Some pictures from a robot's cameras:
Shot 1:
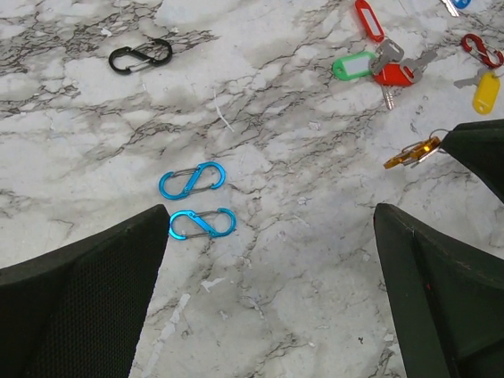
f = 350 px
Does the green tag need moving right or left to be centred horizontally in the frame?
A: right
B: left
B
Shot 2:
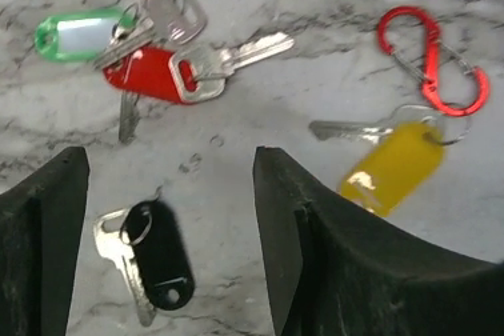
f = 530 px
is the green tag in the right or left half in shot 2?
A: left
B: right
A
